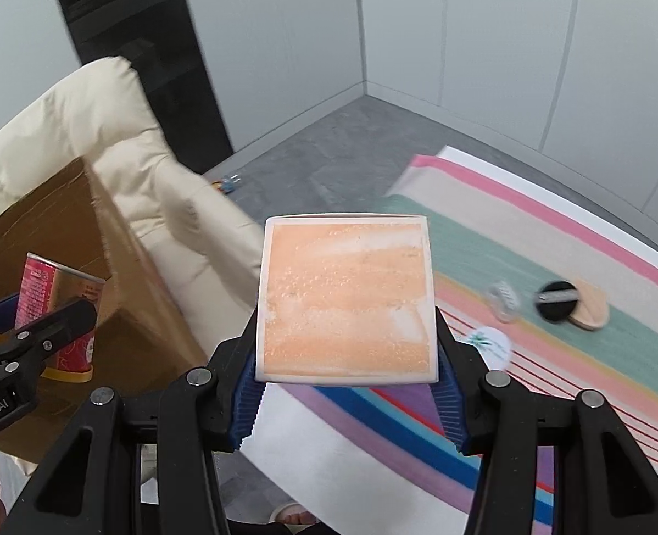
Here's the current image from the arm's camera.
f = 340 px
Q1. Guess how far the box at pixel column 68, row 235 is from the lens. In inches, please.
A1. 16.1 in

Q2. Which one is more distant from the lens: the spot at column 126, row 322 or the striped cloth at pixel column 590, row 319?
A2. The striped cloth at pixel column 590, row 319

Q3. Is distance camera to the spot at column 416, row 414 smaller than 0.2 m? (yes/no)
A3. No

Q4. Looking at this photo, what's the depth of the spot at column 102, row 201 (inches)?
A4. 12.6 in

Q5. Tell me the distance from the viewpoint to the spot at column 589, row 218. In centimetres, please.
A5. 40.4 cm

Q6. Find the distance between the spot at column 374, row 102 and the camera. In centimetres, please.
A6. 146.2 cm

